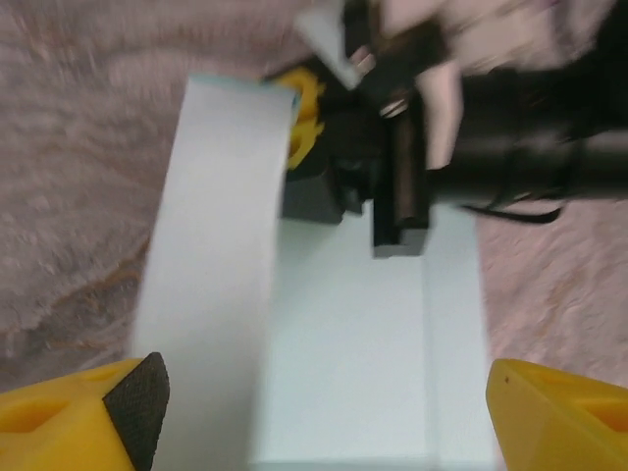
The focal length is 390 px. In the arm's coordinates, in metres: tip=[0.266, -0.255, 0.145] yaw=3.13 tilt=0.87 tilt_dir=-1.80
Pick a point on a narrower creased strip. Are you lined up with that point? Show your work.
Narrower creased strip: pixel (453, 343)
Where the gripper would land if it went straight down: (265, 390)
Error right in the picture ~ 0.119 m
Error up in the picture ~ 0.028 m
Picture right, in the arm's axes = (cos(yaw), sin(yaw)) = (cos(3.13), sin(3.13)) = (-1.000, 0.012)
Picture up, in the arm's axes = (-sin(yaw), cos(yaw)) = (-0.012, -1.000)
Move = error right * picture right + error up * picture up = 0.119 * (-1.000, 0.012) + 0.028 * (-0.012, -1.000) = (-0.119, -0.027) m
Target = tip + move = (0.266, -0.255) + (-0.119, -0.027) = (0.147, -0.282) m
Length of the move = sqrt((-0.119)**2 + (-0.027)**2) = 0.122 m
Lined up (within 0.02 m)? 0.122 >= 0.02, so no
